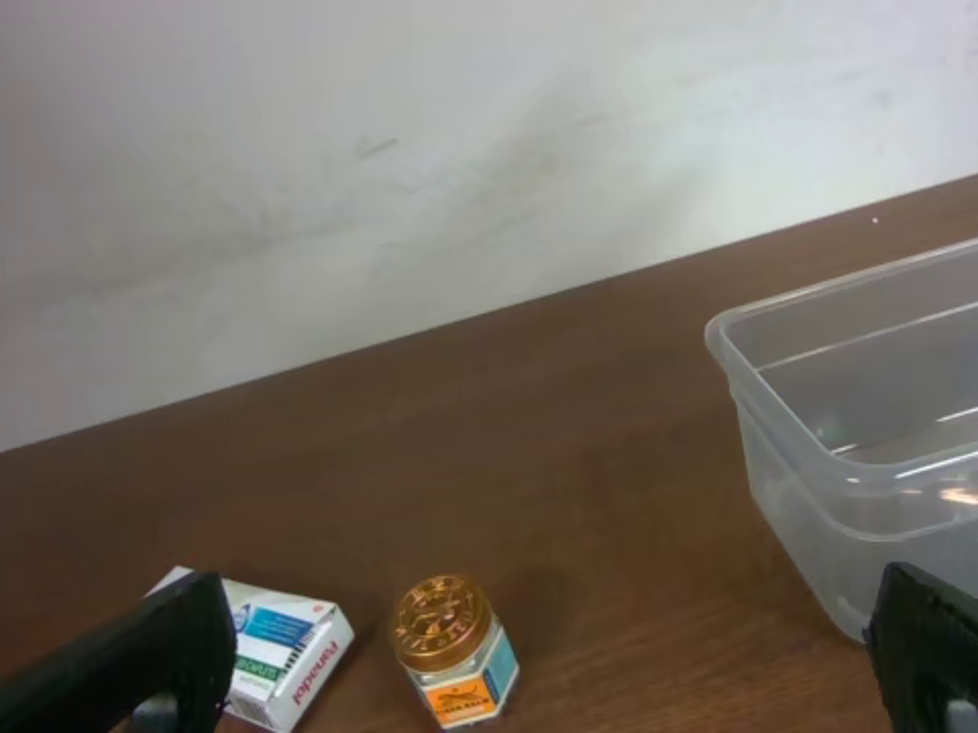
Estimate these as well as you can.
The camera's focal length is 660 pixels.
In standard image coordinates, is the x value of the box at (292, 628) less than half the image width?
Yes
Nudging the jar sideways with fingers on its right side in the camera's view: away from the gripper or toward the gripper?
Away from the gripper
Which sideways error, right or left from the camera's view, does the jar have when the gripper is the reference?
Left
